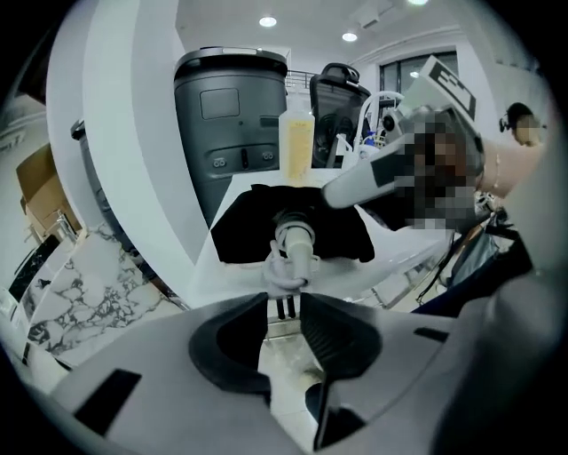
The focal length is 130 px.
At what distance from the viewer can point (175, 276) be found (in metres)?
0.45

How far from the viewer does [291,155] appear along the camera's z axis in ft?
1.24

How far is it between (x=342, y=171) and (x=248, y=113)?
0.47 m

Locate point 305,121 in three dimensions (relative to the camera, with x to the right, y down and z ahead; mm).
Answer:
(62, -302, 323)

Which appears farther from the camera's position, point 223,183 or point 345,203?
point 223,183

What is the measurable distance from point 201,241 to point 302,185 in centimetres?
47.7

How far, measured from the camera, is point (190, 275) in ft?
1.52

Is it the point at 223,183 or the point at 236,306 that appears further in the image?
the point at 223,183

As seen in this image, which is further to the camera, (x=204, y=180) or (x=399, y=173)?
(x=204, y=180)

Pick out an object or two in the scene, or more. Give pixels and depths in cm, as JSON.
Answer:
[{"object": "grey bin", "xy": [232, 116], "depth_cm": 44.6}]

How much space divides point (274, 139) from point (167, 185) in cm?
49.7

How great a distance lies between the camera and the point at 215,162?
520 mm

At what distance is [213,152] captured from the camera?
0.50 metres

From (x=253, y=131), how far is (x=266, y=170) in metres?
0.20

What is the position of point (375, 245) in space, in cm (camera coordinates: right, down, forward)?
(15.5, 3.2, 20.0)

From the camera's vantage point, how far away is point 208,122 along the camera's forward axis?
422mm

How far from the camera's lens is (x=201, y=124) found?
16.50 inches

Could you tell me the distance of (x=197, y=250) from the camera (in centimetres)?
48.5
